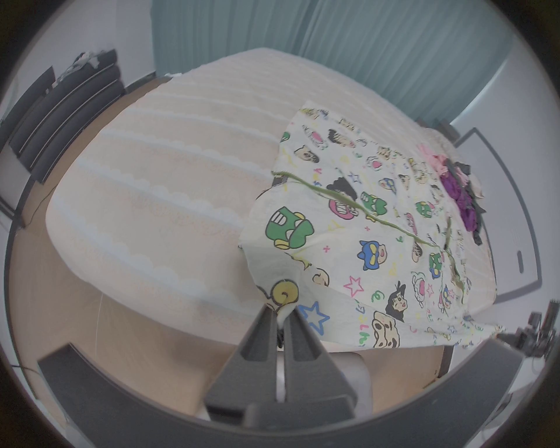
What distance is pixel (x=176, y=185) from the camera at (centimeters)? approximately 15.2cm
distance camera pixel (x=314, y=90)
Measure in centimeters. approximately 38.6cm
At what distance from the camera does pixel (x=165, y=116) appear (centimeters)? approximately 19.6cm
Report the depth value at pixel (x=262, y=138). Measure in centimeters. approximately 21.6cm
